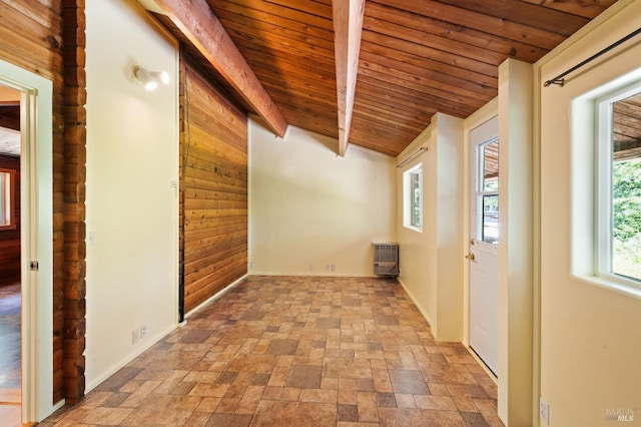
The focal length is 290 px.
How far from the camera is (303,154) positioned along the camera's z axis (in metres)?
5.61

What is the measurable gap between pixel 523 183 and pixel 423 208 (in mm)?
1863

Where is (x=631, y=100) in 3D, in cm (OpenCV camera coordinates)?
(133, -48, 123)

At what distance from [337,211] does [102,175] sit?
13.1ft

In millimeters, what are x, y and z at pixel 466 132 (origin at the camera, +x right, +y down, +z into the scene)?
(1388, -768, 2744)

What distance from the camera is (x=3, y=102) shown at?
2.23m

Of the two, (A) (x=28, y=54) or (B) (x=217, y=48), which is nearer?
(A) (x=28, y=54)

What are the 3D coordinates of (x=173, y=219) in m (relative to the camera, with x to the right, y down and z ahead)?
(-1.58, 0.06, 3.09)

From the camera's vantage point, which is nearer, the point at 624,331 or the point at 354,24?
the point at 624,331

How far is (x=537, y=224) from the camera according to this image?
5.43ft

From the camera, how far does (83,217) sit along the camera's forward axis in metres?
1.94

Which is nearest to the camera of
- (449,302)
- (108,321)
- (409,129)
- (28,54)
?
(28,54)

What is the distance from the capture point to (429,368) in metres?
2.36

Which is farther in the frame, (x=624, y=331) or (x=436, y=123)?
(x=436, y=123)

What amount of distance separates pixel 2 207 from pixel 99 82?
5150 millimetres

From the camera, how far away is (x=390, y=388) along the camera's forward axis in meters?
2.08

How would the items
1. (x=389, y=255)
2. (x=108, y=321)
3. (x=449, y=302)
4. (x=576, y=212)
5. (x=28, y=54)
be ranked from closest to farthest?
1. (x=576, y=212)
2. (x=28, y=54)
3. (x=108, y=321)
4. (x=449, y=302)
5. (x=389, y=255)

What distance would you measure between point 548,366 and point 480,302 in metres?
0.90

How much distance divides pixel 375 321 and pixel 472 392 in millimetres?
1388

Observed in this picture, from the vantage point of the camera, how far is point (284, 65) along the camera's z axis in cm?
296

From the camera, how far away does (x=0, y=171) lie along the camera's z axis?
16.6 feet

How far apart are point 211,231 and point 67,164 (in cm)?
220

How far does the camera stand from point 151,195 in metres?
2.73
